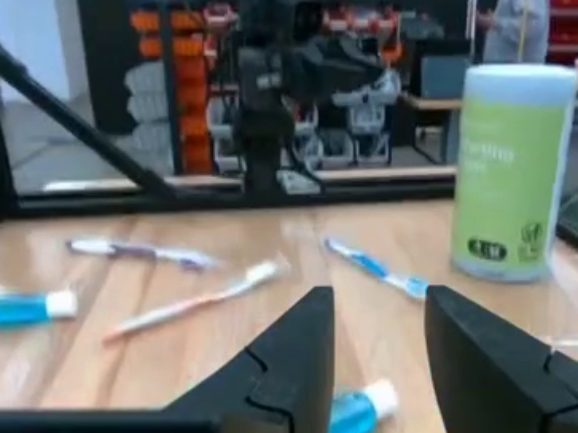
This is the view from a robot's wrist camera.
**Question:** Between the green wipes canister and the image centre, which has the smaller pixel x-coordinate, the centre or the object?
A) the object
B) the centre
**Answer:** B

**Question:** To approach the green wipes canister from its side facing away from the gripper, should you come in from the left or right, in the camera's view?
A) right
B) left
**Answer:** A

